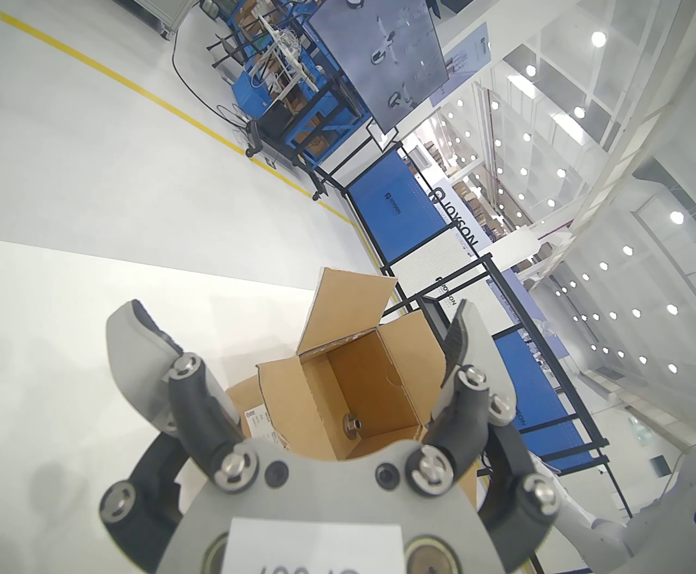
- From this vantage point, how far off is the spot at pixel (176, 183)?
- approximately 1.521 m
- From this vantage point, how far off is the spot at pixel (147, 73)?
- approximately 1.778 m
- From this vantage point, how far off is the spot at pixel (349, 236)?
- approximately 3.390 m
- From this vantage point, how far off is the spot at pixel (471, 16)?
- approximately 2.464 m
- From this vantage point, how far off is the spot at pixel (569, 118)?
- approximately 3.962 m
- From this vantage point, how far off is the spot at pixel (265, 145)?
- approximately 2.745 m
